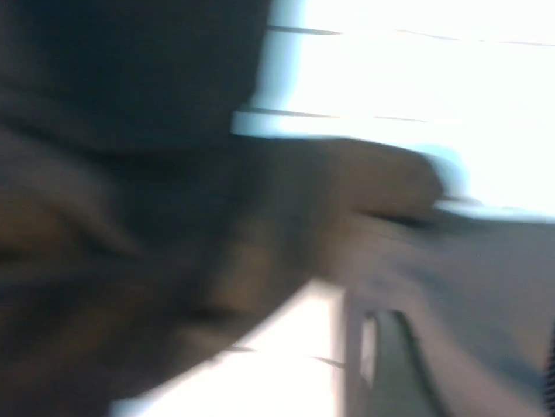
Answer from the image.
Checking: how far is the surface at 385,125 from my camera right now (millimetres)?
~246 mm
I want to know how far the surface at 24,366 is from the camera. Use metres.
~0.225 m
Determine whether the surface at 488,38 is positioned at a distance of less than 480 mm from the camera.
yep
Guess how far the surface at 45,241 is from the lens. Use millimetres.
~228 mm
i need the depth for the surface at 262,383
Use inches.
~9.9 in
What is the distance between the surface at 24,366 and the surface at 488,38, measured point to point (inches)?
~9.9 in
